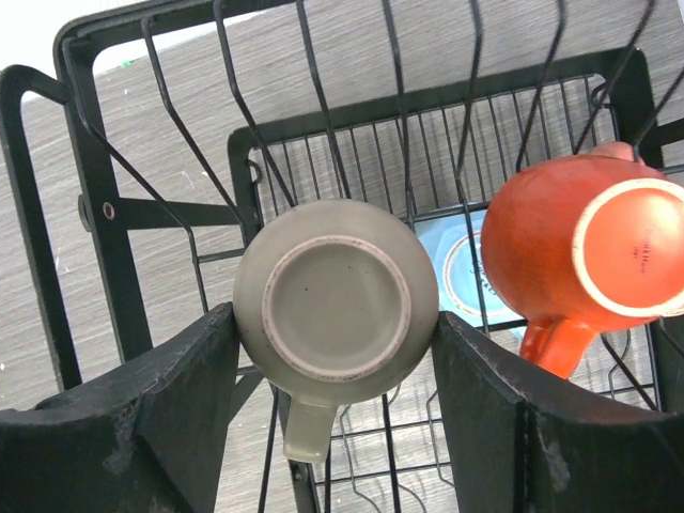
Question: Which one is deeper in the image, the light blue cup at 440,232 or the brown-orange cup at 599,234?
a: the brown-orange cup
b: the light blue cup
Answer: b

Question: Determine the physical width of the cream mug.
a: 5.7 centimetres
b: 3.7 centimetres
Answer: a

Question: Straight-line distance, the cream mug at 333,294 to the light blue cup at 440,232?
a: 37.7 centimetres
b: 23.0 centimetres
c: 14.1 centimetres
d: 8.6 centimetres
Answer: c

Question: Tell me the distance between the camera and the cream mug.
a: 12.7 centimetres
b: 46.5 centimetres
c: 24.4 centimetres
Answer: a

